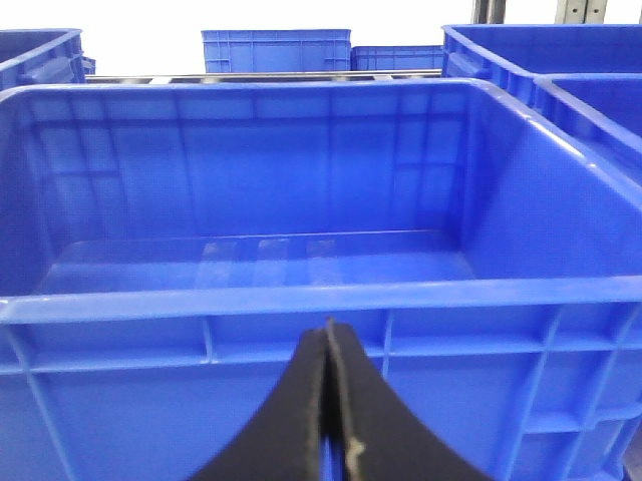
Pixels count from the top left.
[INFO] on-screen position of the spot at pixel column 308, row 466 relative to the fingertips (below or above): below
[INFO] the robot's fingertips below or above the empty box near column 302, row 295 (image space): below
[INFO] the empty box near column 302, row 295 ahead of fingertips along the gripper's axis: 2.3 in
